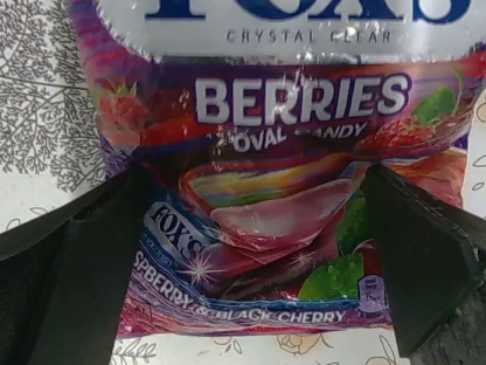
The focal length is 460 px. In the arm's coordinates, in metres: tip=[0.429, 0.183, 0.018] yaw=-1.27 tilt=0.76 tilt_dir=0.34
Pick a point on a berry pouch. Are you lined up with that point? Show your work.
Berry pouch: at (293, 21)
Spot straight below the gripper: (255, 178)
Gap right in the picture: about 0.010 m
Gap up in the picture: about 0.046 m
Picture right, in the arm's axes = (cos(yaw), sin(yaw)) = (cos(-1.27), sin(-1.27)) = (0.296, -0.955)
Picture up, in the arm's axes = (-sin(yaw), cos(yaw)) = (0.955, 0.296)
Move = gap right * picture right + gap up * picture up = 0.010 * (0.296, -0.955) + 0.046 * (0.955, 0.296) = (0.047, 0.004) m
New position = tip + move = (0.429, 0.183) + (0.047, 0.004) = (0.476, 0.187) m
Length of the move = sqrt(0.047^2 + 0.004^2) = 0.047 m
Lined up (within 0.02 m)? 0.047 >= 0.02, so no
